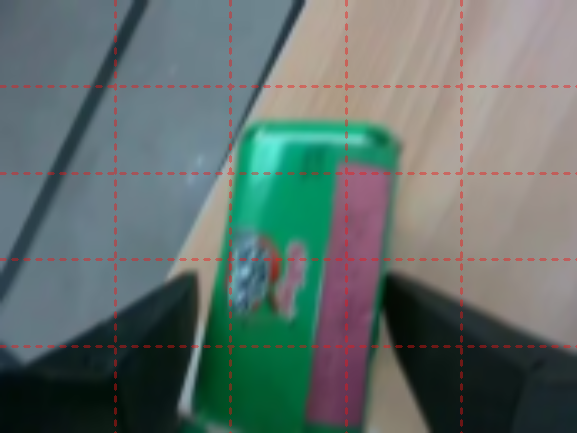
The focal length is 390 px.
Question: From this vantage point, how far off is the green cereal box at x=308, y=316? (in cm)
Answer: 8.8

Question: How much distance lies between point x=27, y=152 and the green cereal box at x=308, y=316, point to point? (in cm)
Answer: 181.6

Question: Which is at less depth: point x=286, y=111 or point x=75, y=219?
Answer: point x=286, y=111

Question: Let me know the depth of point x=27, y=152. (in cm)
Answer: 151.6

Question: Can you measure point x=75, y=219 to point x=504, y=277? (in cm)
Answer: 152.1

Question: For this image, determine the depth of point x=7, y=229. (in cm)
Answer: 147.9

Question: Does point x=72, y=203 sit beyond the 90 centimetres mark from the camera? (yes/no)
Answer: yes

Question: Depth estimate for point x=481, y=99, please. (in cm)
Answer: 20.7

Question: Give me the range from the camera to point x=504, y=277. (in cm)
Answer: 19.3

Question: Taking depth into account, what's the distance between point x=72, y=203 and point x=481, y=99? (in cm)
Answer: 152.9

